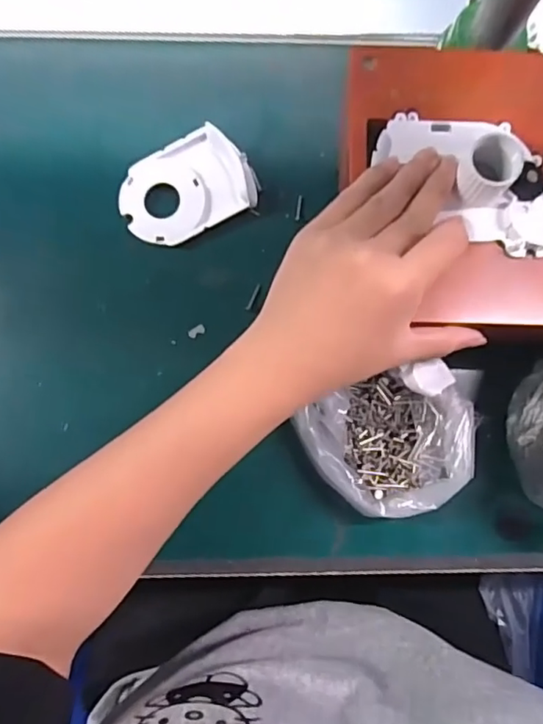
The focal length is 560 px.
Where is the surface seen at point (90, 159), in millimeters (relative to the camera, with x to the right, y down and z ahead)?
(-116, -128, 373)

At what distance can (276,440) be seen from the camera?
34.4cm

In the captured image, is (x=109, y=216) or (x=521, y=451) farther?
(x=109, y=216)

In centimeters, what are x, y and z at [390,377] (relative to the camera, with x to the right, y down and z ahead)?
(7.3, 1.0, 34.0)

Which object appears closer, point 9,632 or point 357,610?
point 9,632

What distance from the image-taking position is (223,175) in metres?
0.369

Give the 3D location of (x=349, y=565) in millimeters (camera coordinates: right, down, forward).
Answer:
(51, 134, 356)

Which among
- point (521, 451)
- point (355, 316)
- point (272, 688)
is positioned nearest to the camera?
point (355, 316)

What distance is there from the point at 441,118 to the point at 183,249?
16.9cm

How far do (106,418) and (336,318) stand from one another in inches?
6.85

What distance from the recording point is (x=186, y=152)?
370mm

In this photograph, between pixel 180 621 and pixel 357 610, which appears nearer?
pixel 357 610

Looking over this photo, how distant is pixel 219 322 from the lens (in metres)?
0.367

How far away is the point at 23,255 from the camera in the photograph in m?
0.365

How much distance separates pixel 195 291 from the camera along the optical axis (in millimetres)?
367

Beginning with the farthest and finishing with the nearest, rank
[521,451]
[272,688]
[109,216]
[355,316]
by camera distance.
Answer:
[109,216], [521,451], [272,688], [355,316]

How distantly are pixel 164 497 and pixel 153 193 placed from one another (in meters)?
0.196

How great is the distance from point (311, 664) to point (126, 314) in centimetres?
24.1

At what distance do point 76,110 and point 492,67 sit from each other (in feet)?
0.847

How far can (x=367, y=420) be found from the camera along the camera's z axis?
350mm

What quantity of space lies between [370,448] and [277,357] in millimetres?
101

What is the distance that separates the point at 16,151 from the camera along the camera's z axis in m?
0.375

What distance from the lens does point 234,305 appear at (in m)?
0.368
